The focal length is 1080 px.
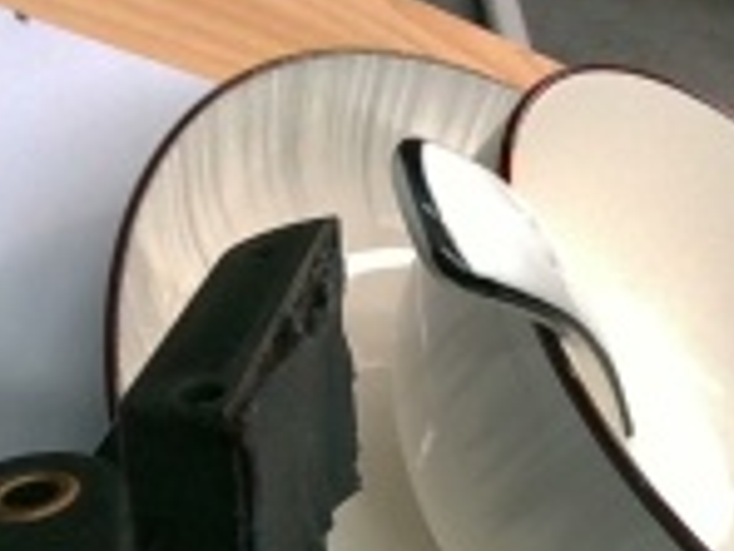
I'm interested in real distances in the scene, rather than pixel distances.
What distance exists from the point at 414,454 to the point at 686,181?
0.259 feet

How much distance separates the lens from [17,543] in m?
0.066

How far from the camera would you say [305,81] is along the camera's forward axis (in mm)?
205

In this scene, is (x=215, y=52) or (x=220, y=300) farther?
(x=215, y=52)

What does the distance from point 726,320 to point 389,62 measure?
0.278ft

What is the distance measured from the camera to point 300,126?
0.207 metres

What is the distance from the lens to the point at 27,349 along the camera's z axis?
0.576ft

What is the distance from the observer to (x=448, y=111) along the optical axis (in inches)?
9.08

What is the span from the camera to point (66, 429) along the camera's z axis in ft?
0.561

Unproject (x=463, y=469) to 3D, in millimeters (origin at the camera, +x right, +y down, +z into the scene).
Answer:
(13, 26, 144)

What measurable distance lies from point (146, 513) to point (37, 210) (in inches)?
5.01

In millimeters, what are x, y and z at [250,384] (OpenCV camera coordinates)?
(-8, 8, 77)

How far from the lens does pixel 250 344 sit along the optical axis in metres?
0.081

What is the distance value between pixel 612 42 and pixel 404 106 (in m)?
1.811

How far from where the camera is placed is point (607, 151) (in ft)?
0.611

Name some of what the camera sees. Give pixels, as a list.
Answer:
- spoon (498, 270)

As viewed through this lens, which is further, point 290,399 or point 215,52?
point 215,52

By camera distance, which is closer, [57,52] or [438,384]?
[438,384]
